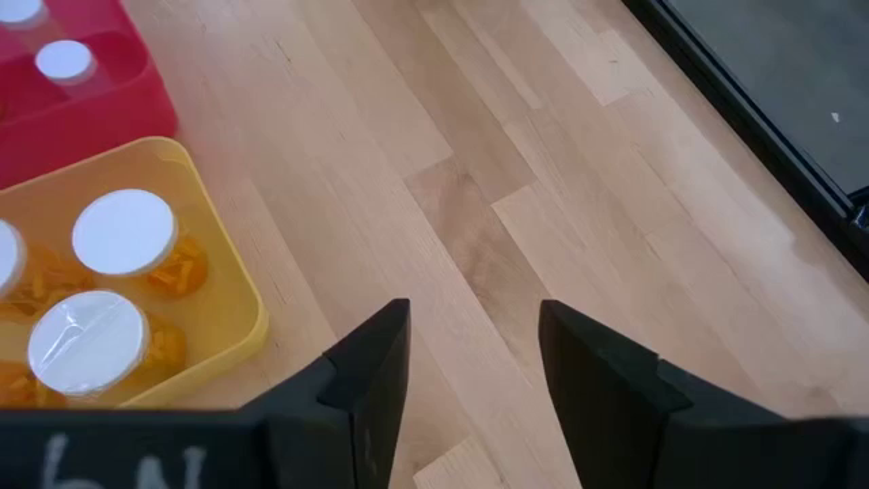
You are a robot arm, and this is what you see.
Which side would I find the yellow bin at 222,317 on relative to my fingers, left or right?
left

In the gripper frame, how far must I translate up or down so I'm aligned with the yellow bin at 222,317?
down: 8.1 cm

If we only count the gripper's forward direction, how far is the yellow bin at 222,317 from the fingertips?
13.9 cm

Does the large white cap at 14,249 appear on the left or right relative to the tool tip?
left

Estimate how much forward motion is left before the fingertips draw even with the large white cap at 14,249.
9.0 cm

